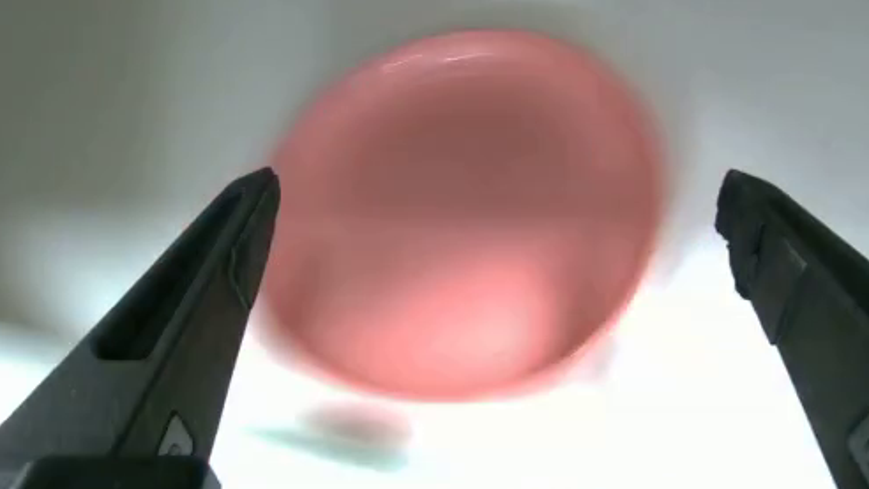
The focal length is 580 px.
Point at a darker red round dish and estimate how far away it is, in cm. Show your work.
Location: (465, 210)
Edges: (456, 401), (477, 31)
Size in the image = sqrt((477 - 456)^2 + (401 - 31)^2) = 371 px
Real size ≈ 14.4 cm
Depth = focal length * real size / size in the image = 580 * 14.4 / 371 = 22.5 cm
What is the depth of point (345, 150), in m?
0.242
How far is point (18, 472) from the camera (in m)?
0.062
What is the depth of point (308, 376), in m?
0.217
